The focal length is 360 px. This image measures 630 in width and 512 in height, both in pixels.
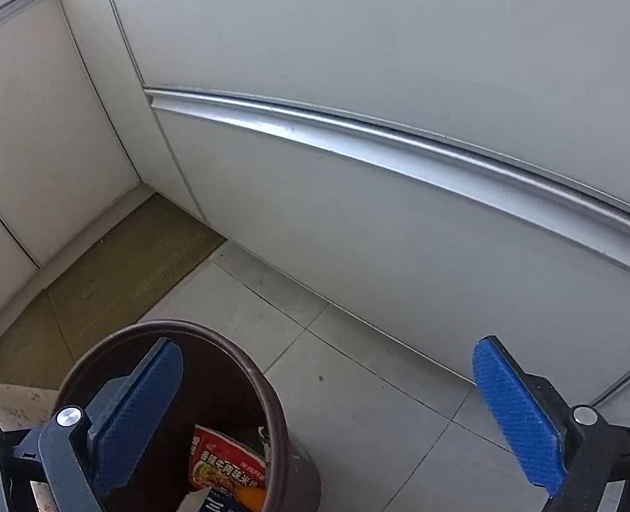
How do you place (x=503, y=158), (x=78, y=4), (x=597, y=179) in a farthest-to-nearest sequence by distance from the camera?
1. (x=78, y=4)
2. (x=503, y=158)
3. (x=597, y=179)

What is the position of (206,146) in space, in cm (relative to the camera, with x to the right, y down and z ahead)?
(-15.6, -15.5, 48.2)

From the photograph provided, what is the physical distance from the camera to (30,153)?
2.181ft

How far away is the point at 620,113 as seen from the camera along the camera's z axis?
11.9cm

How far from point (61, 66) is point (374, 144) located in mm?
855

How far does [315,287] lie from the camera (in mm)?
553

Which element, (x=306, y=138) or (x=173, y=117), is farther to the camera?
(x=173, y=117)

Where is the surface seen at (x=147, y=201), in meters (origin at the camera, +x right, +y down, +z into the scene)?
(-0.523, -0.165, 1.025)

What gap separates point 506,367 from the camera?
0.085m

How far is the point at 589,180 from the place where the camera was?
157 mm

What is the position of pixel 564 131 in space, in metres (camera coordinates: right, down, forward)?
(0.135, -0.067, 0.152)

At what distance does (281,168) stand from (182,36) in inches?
7.83

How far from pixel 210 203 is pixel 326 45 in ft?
1.514

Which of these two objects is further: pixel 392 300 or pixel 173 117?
pixel 173 117

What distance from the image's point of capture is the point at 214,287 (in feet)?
2.424

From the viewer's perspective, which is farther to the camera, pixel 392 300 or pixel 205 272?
pixel 205 272

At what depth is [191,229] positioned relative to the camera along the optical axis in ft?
2.911

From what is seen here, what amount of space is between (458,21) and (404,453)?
510mm

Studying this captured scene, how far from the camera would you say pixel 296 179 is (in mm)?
376

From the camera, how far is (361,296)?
46.3 cm

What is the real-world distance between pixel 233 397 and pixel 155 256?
0.556 meters

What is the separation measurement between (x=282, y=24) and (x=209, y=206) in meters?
0.456

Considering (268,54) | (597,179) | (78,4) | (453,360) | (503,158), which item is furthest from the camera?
(78,4)
